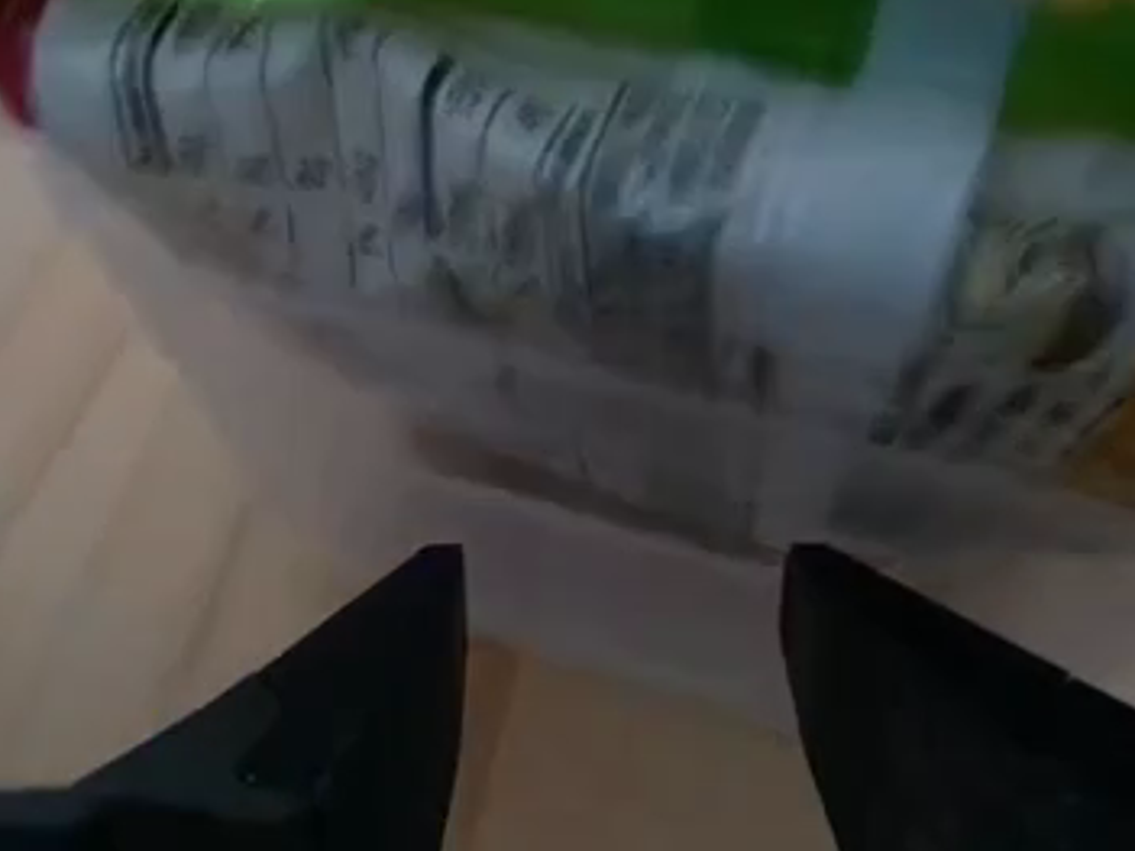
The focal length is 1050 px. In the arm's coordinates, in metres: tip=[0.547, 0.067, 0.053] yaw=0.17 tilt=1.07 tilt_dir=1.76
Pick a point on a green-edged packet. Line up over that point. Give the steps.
Green-edged packet: at (573, 186)
Spot straight below the gripper: (644, 605)
Offset right in the picture ≈ -0.007 m
Offset up in the picture ≈ 0.003 m
Picture right, in the arm's axes = (cos(yaw), sin(yaw)) = (cos(0.17), sin(0.17)) = (0.986, 0.169)
Picture up, in the arm's axes = (-sin(yaw), cos(yaw)) = (-0.169, 0.986)
Move = offset right × picture right + offset up × picture up = -0.007 × (0.986, 0.169) + 0.003 × (-0.169, 0.986) = (-0.007, 0.002) m
Goal = tip + move = (0.547, 0.067) + (-0.007, 0.002) = (0.540, 0.069) m
Length of the move = √((-0.007)² + 0.002²) = 0.007 m
Lined up already (within 0.02 m)? 0.007 < 0.02, so yes
